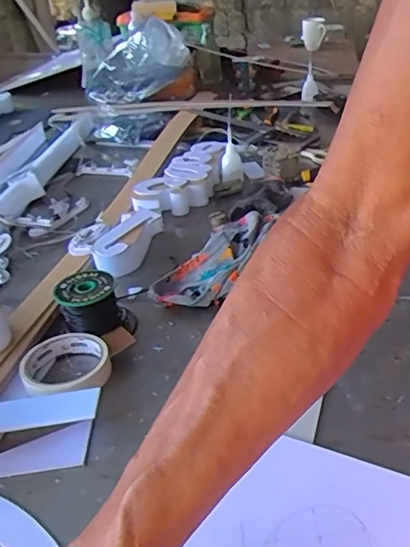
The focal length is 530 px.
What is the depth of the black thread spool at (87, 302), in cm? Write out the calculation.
Edge pixels: (54, 299), (117, 299)
True size ≈ 7.5 cm
Size in the image = 117 - 54 = 63 px
Distance = focal length · true size / size in the image = 530 · 7.5 / 63 = 63.1 cm
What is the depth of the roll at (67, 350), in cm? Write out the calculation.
Edge pixels: (19, 369), (110, 355)
True size ≈ 10.1 cm
Size in the image = √((110 - 19)² + (369 - 355)²) = 92 px
Distance = focal length · true size / size in the image = 530 · 10.1 / 92 = 58.2 cm
